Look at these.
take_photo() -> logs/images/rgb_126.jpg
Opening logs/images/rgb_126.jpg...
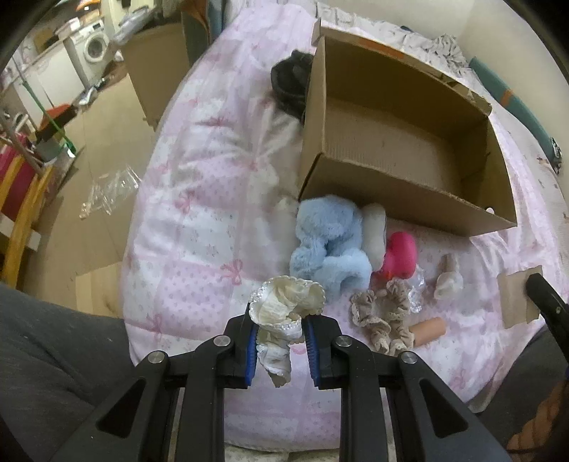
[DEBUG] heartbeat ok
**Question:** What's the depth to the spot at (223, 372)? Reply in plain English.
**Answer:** The camera depth at the spot at (223, 372) is 6.6 cm.

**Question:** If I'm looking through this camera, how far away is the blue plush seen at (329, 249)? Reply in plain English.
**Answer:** The blue plush seen at (329, 249) sits 17.6 cm from the camera.

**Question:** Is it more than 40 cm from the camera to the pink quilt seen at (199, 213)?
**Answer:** No

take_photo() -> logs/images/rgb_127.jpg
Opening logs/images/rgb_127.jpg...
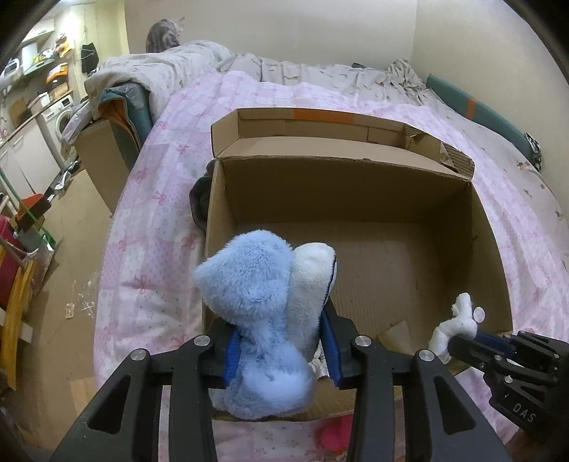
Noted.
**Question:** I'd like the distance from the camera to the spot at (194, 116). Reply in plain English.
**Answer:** In camera coordinates, the spot at (194, 116) has a depth of 40.0 cm.

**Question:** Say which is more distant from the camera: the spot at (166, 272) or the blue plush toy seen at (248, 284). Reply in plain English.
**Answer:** Comparing the spot at (166, 272) with the blue plush toy seen at (248, 284), the object at greater depth is the spot at (166, 272).

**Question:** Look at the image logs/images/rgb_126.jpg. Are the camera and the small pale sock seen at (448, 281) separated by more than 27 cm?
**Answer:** No

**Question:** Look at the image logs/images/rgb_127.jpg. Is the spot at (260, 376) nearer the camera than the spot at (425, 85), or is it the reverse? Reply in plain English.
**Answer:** Of the spot at (260, 376) and the spot at (425, 85), the camera is closer to the spot at (260, 376).

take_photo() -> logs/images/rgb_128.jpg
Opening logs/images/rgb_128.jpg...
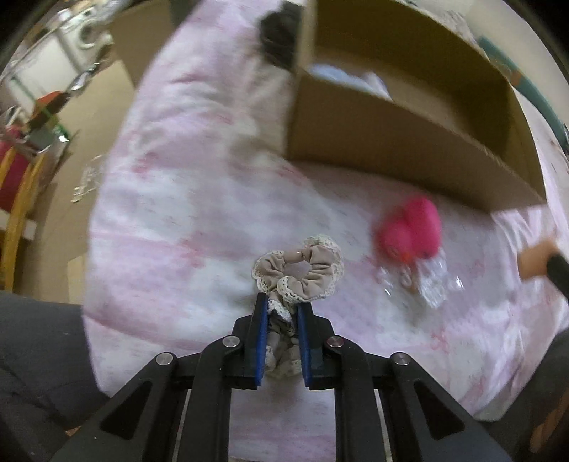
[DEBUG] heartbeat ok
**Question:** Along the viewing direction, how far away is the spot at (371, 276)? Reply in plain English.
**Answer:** The spot at (371, 276) is at a depth of 14.2 cm.

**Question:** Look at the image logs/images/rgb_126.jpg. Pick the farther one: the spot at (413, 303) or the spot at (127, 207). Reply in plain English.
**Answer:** Out of the spot at (413, 303) and the spot at (127, 207), the one further from the camera is the spot at (127, 207).

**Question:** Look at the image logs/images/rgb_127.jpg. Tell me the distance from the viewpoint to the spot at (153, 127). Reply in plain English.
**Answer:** The spot at (153, 127) has a depth from the camera of 34.2 cm.

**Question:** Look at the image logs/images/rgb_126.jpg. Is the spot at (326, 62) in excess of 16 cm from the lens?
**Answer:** Yes

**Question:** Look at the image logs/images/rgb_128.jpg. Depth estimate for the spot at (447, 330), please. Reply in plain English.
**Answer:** Relative to the camera, the spot at (447, 330) sits at a depth of 13.2 cm.

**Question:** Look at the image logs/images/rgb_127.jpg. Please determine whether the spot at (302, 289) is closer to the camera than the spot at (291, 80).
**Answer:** Yes

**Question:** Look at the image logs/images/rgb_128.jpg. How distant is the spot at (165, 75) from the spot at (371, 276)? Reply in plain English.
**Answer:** The straight-line distance between the spot at (371, 276) and the spot at (165, 75) is 32.9 cm.

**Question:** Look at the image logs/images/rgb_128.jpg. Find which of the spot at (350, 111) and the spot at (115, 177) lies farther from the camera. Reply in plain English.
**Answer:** Between the spot at (350, 111) and the spot at (115, 177), the greater distance from the camera belongs to the spot at (115, 177).

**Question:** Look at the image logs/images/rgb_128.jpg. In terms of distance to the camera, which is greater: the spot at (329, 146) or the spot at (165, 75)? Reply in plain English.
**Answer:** Out of the spot at (329, 146) and the spot at (165, 75), the one further from the camera is the spot at (165, 75).

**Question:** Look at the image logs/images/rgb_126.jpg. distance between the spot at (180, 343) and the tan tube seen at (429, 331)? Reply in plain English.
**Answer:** Between the spot at (180, 343) and the tan tube seen at (429, 331), the distance is 23.1 cm.

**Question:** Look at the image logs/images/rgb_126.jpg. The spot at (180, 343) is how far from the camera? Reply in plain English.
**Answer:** The distance between the lens and the spot at (180, 343) is 14.7 cm.

